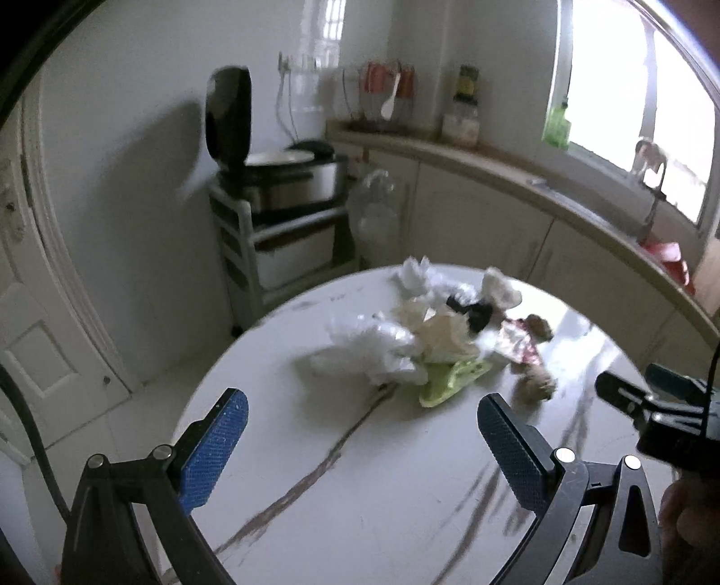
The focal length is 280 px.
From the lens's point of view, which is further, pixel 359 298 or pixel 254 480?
pixel 359 298

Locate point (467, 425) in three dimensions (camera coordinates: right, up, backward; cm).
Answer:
(8.8, -9.5, -20.1)

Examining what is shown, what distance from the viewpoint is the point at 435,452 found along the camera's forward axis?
7.21 inches

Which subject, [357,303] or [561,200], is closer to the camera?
[357,303]

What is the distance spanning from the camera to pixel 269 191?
2.292 ft

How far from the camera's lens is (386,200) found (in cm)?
79.5

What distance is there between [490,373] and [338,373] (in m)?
0.142

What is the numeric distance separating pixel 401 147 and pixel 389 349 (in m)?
0.795

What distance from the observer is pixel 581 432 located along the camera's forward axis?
189 millimetres

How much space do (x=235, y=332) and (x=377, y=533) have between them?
1.160 meters

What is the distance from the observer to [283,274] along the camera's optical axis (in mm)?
896

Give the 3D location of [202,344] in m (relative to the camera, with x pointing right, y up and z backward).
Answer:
(-0.658, -0.163, -1.085)

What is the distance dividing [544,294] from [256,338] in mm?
393

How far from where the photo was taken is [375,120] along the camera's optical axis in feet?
3.080

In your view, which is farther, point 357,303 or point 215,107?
point 215,107

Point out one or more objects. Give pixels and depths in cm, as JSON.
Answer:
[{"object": "white plastic bag", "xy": [374, 347], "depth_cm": 22.4}]

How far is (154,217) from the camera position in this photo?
27.57 inches

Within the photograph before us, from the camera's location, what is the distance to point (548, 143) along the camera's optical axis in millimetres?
838
